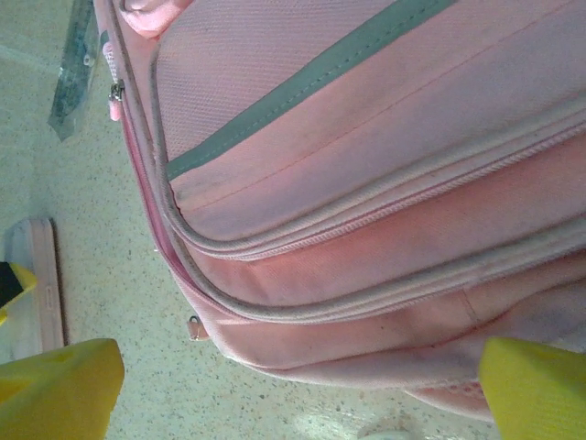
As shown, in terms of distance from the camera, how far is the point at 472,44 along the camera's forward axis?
0.10 metres

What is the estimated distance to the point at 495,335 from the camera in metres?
0.12

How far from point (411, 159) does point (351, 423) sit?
18.4cm

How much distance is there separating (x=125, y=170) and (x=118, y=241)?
2.91 inches

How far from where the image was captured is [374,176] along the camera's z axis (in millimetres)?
118

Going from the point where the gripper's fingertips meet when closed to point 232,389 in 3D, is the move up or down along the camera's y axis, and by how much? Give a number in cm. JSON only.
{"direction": "down", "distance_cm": 9.4}

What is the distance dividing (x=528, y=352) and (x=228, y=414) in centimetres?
25.7

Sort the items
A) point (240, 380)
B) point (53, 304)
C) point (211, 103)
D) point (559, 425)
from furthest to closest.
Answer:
point (53, 304) → point (240, 380) → point (211, 103) → point (559, 425)

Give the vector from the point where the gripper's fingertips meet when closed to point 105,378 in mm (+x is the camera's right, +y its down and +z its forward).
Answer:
(-48, 3, -5)

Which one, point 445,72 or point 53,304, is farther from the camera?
point 53,304

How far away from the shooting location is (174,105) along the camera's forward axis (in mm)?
171

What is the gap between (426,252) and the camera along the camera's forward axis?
12.2 cm

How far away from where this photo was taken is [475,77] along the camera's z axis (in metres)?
0.10

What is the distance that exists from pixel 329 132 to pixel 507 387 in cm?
9.2

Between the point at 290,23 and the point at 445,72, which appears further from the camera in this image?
the point at 290,23

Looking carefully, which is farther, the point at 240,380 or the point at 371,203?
the point at 240,380

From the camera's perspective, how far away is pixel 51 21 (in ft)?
1.52

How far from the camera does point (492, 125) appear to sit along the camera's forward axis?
0.10 metres

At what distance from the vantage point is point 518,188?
107 millimetres

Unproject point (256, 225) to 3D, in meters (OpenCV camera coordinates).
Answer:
(-0.015, 0.001, 0.145)

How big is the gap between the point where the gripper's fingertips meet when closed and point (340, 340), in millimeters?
57

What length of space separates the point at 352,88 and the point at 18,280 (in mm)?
409

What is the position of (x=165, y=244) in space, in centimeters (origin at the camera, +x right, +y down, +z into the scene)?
(-6.6, 1.1, 18.4)

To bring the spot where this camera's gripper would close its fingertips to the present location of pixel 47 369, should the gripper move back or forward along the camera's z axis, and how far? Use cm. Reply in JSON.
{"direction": "back", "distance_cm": 2.0}

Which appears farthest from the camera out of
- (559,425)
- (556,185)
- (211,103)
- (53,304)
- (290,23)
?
(53,304)

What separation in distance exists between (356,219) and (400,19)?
6.4 cm

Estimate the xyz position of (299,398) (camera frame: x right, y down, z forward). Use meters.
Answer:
(0.004, 0.120, 0.245)
